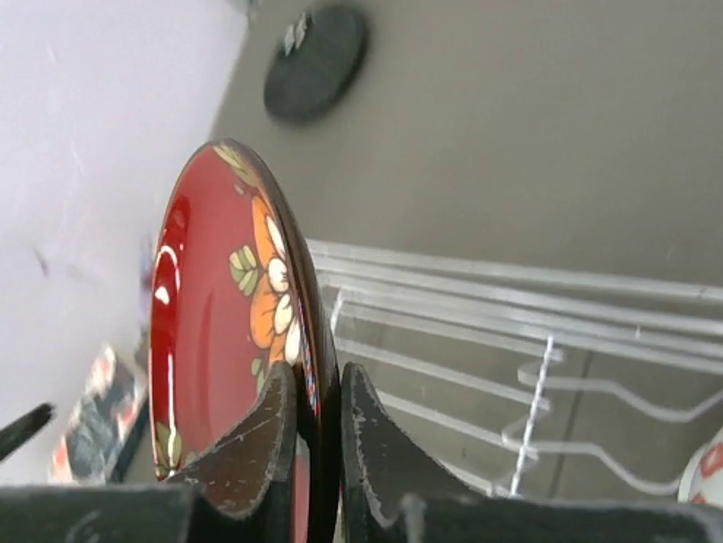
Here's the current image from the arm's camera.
the depth at point [615, 454]?
=> 0.338 metres
Is it more than 0.8 metres from the camera to point [583, 270]?
=> no
Please report the distance between the lens and point [128, 130].
=> 0.774 metres
How far away from the viewer does point [164, 142] sit?
=> 0.814 metres
How far apart, point to point, are point [662, 15] and point [583, 270]?
=> 0.187 metres
Is point [69, 474] further back in the scene than point [474, 417]?
=> yes
Can you tell if point [662, 15] is more than 0.2 metres away from the camera?
=> yes
